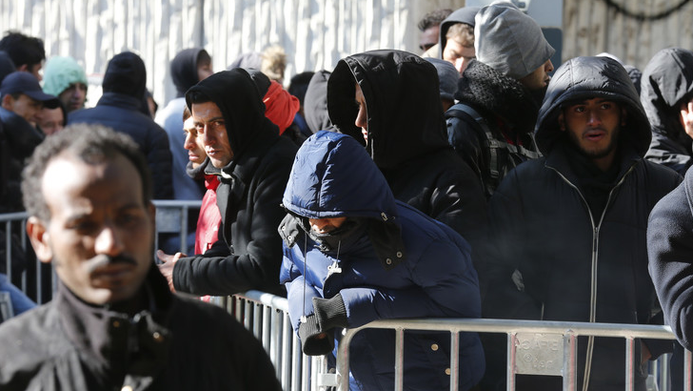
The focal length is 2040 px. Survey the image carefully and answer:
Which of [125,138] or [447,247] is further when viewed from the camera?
[447,247]

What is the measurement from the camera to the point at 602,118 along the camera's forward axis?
776 cm

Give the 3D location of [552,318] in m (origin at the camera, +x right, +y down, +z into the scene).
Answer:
(0.75, 0.45, 7.42)

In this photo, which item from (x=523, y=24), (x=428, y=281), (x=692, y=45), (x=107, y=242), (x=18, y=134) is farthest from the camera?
(x=692, y=45)

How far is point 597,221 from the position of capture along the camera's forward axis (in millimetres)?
7347

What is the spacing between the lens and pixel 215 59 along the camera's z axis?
21143 mm

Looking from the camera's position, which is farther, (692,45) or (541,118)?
(692,45)

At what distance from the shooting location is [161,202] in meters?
11.8

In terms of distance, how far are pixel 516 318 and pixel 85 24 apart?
49.0ft

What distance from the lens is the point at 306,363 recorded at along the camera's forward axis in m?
7.29

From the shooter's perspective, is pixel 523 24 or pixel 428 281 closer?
pixel 428 281

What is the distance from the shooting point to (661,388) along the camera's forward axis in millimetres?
9865

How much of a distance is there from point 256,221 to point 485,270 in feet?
3.35

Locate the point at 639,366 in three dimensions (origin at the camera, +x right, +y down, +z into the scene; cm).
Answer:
(103, 60, 715)

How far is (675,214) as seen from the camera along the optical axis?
630 centimetres

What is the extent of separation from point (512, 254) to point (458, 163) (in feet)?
1.30

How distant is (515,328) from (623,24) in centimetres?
1398

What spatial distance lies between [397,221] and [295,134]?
161 inches

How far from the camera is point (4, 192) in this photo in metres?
12.2

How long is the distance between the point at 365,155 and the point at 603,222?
105 centimetres

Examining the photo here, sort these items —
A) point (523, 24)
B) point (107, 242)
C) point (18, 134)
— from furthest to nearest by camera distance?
point (18, 134) → point (523, 24) → point (107, 242)

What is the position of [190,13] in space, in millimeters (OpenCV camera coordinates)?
(-1625, -1893, 21268)

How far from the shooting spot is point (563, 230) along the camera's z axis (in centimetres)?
737
